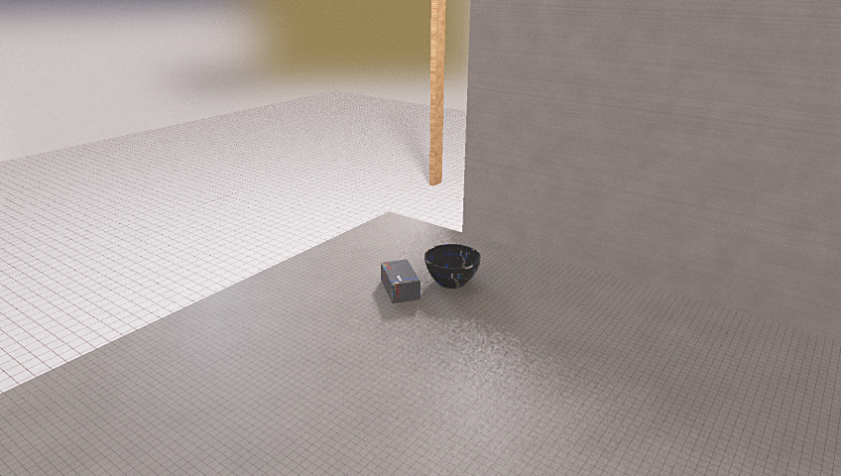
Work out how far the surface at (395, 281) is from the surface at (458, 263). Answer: 125 mm.
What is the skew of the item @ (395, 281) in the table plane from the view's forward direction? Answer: 16°.
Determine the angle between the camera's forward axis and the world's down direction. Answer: 66°.
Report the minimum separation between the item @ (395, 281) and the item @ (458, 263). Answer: 20 mm.
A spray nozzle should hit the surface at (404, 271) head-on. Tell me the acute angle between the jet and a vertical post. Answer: 0°.
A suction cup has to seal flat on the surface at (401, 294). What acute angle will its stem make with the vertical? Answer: 90°.
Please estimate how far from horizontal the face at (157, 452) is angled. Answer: 0°.
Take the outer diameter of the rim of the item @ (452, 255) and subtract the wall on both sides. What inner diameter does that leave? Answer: 79 mm.
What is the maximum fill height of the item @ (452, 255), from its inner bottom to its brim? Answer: 38 mm.
